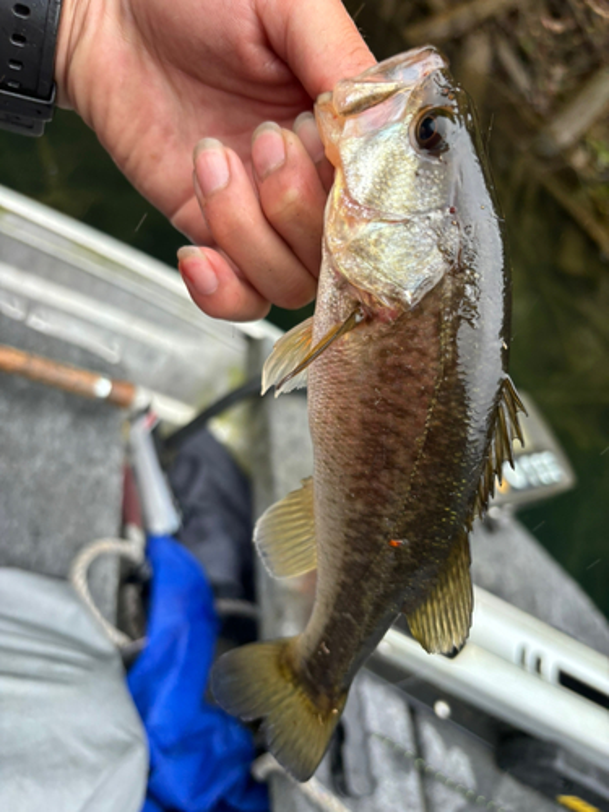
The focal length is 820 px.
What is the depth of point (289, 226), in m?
0.320
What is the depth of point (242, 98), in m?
0.367
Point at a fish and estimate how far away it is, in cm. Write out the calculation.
Location: (387, 398)
Endpoints: (309, 775), (439, 54)
Apparent size = √((439 − 309)² + (775 − 54)²) = 733 px
True size ≈ 26.0 cm
Distance = focal length × true size ÷ apparent size = 820 × 26.0 ÷ 733 = 29.1 cm
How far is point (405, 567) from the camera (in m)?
0.293
